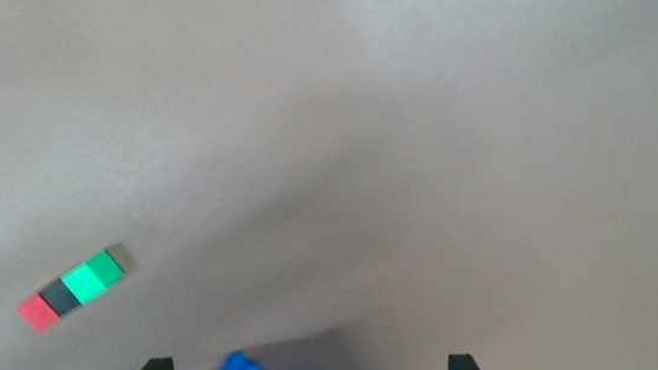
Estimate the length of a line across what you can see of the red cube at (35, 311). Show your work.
True size: about 3.7 cm
Endpoints: (26, 300), (48, 327)
Size in the image = sqrt((48 - 26)^2 + (327 - 300)^2) = 35 px
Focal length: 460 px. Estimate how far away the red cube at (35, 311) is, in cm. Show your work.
Distance = focal length * true size / size in the image = 460 * 3.7 / 35 = 48.6 cm
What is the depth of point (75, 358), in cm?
54.8
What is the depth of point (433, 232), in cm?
46.0
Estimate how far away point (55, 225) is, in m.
0.495
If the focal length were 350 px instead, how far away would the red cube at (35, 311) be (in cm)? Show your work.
Distance = focal length * true size / size in the image = 350 * 3.7 / 35 = 37.0 cm
